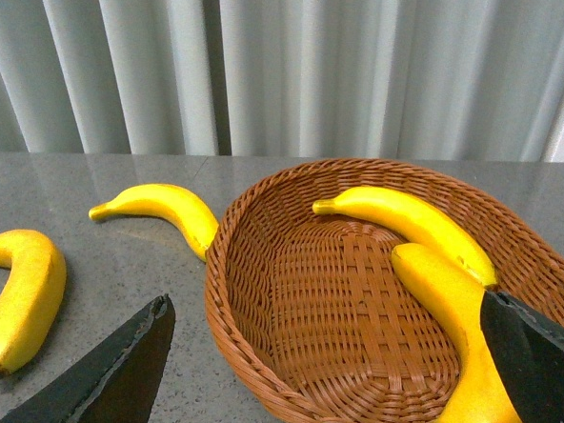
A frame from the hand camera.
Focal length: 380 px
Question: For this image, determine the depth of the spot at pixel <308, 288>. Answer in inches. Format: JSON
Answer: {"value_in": 12.8}

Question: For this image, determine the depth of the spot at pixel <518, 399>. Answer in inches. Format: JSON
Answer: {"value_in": 3.4}

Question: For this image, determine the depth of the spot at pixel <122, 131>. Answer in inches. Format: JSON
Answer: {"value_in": 26.4}

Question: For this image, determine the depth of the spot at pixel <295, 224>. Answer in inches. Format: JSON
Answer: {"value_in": 16.1}

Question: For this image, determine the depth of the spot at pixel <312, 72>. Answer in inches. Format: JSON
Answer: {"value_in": 22.7}

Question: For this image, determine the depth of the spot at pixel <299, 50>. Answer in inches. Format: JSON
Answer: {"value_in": 22.6}

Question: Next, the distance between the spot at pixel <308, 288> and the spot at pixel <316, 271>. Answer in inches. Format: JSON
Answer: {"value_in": 1.0}

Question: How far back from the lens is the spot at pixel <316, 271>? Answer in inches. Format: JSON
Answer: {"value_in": 13.6}

